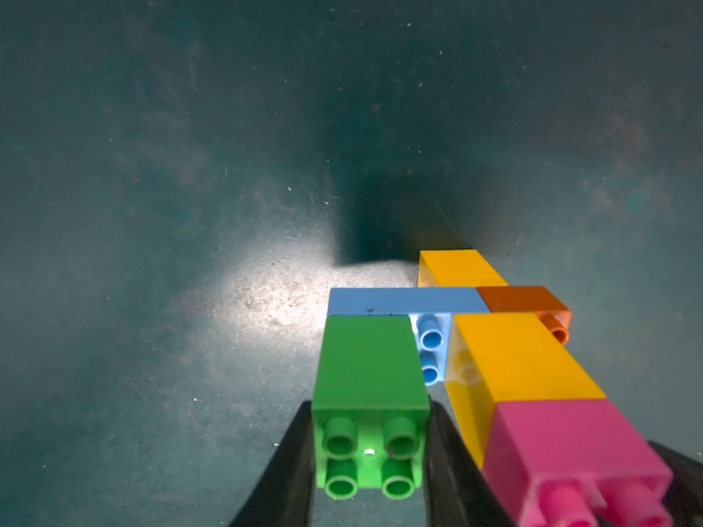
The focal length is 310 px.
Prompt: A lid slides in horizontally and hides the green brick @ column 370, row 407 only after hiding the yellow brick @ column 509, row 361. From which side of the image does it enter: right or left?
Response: Right

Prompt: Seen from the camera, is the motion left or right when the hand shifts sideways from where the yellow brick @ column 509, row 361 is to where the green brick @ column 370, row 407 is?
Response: Left

